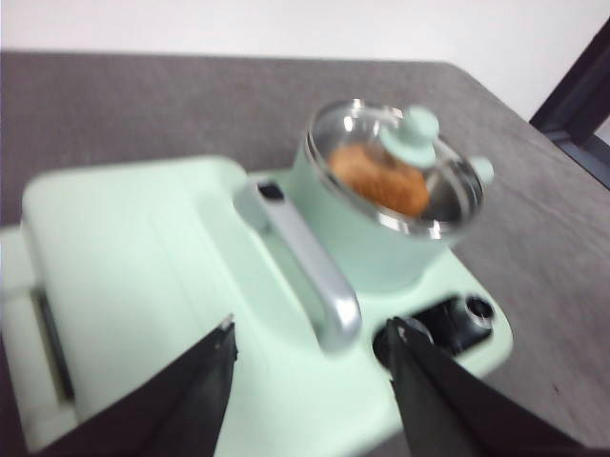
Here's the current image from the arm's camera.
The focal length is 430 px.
State the lateral offset of the lid at pixel (382, 156) with respect to the gripper tips. Use m. Roughly is fine.

0.06m right

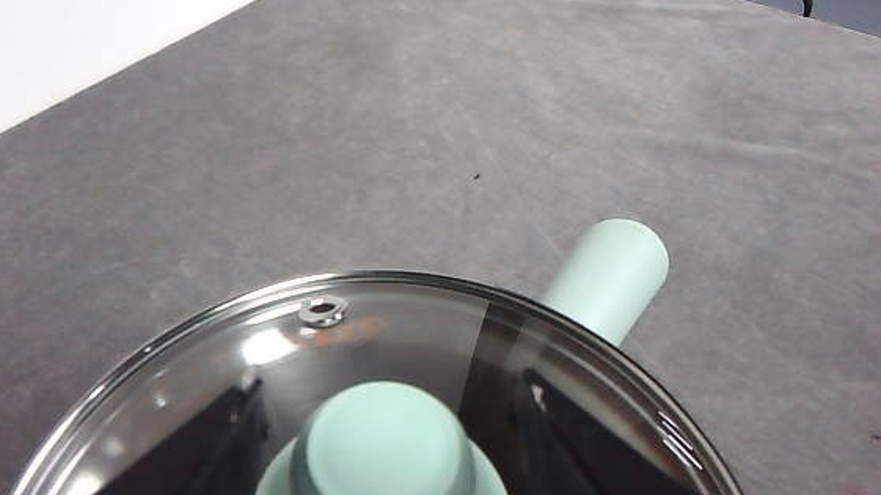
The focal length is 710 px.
State the lateral offset of the lid at pixel (310, 337) with respect to the gripper tips. Use m. Roughly is fine.

0.02m left

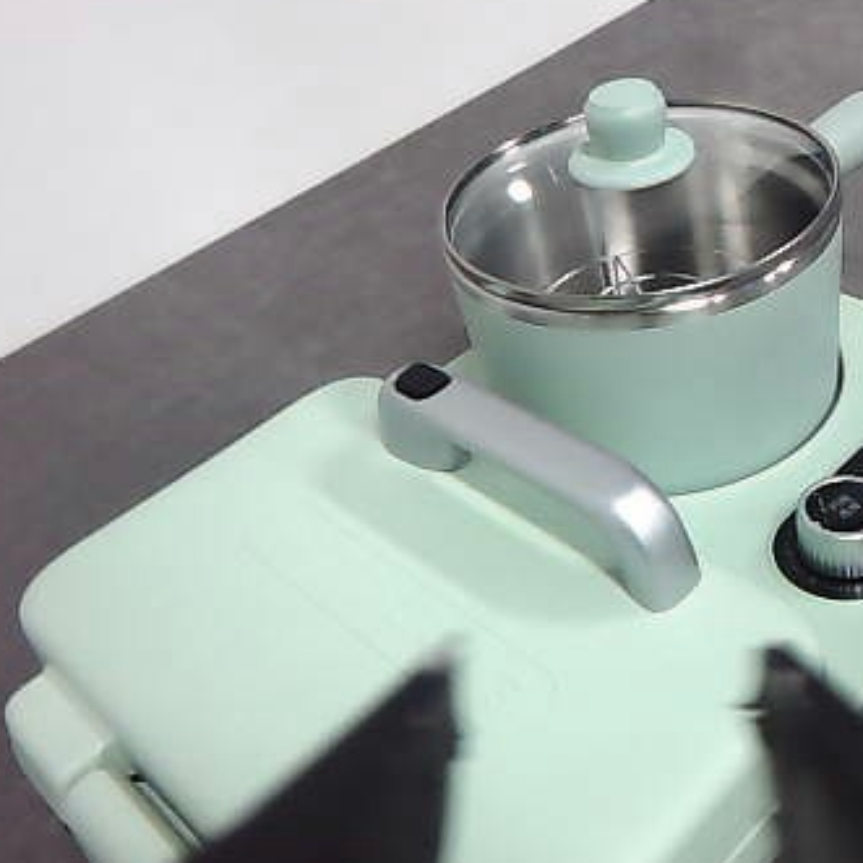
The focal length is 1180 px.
State the lateral offset of the chrome handle at pixel (447, 423) with respect to the gripper tips. Use m. Roughly is fine.

0.06m left

